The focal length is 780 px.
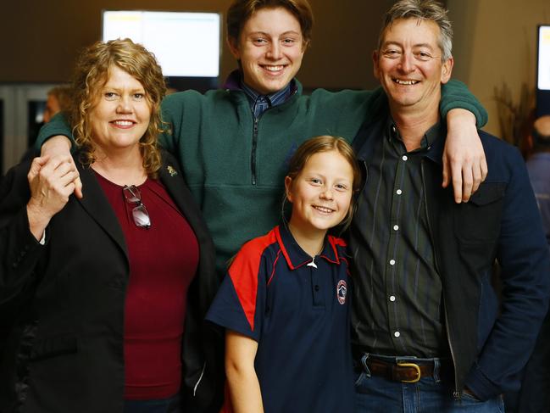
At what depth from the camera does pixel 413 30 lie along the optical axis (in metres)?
2.20

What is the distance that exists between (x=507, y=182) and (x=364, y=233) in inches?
16.4

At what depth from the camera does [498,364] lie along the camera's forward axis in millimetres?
2160

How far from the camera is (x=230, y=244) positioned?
236cm

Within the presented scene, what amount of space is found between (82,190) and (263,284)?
55cm

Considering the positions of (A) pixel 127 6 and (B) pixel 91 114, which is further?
(A) pixel 127 6

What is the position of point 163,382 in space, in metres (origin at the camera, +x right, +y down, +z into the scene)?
(-0.31, 0.50, 2.20)

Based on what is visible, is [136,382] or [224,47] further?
[224,47]

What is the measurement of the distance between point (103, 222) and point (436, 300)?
933 mm

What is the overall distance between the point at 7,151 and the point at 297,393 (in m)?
6.61

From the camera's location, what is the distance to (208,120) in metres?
2.46

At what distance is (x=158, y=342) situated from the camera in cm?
218

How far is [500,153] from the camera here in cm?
217

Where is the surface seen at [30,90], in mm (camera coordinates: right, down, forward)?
(-2443, -1162, 7824)

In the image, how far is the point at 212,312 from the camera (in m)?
2.11

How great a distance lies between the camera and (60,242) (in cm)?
203

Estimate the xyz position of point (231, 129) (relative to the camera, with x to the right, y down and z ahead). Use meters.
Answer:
(-0.14, -0.24, 2.44)

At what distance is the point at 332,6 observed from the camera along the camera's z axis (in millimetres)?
7691

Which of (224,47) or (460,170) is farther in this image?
(224,47)

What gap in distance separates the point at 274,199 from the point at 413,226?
1.45 ft

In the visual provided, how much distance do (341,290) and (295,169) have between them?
37 centimetres
